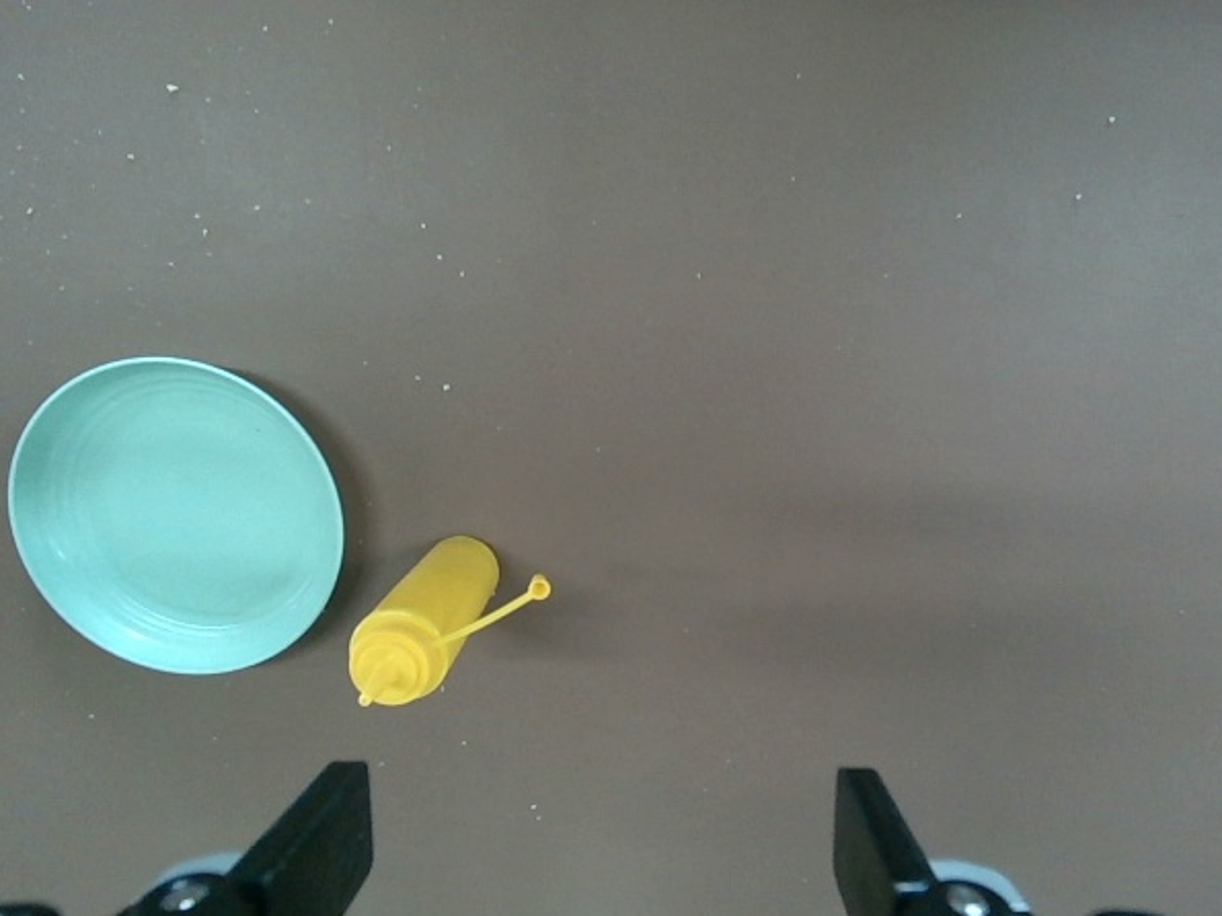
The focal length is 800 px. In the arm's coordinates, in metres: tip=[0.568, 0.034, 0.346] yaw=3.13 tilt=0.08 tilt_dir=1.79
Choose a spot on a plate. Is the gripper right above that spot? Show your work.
Plate: pixel (175, 508)
Where the gripper would land: (630, 488)
Error right in the picture: about -0.287 m
Error up in the picture: about -0.007 m
Picture right, in the arm's axes = (cos(yaw), sin(yaw)) = (cos(3.13), sin(3.13)) = (-1.000, 0.012)
Picture up, in the arm's axes = (-sin(yaw), cos(yaw)) = (-0.012, -1.000)
Move = error right * picture right + error up * picture up = -0.287 * (-1.000, 0.012) + (-0.007) * (-0.012, -1.000) = (0.287, 0.004) m
Goal = tip + move = (0.568, 0.034) + (0.287, 0.004) = (0.855, 0.038) m
Distance to move = sqrt(0.287^2 + 0.004^2) = 0.287 m
Lined up (within 0.02 m)? 0.287 >= 0.02, so no
